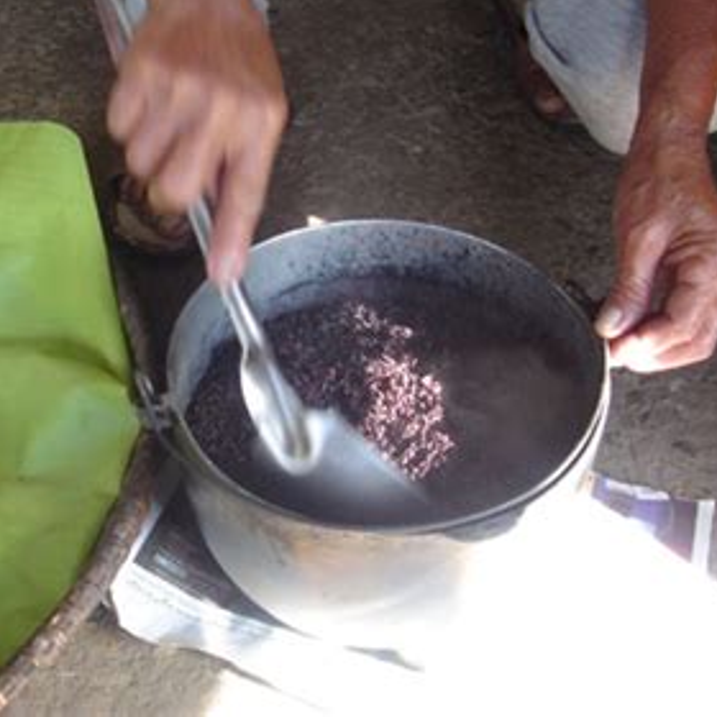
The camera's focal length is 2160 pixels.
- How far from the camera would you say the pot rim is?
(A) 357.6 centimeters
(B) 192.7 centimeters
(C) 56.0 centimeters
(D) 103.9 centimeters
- (D) 103.9 centimeters
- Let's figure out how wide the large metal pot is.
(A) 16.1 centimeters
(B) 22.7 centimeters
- (B) 22.7 centimeters
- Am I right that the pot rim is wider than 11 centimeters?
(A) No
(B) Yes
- (B) Yes
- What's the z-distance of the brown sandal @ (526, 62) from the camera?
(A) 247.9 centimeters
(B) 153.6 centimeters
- (B) 153.6 centimeters
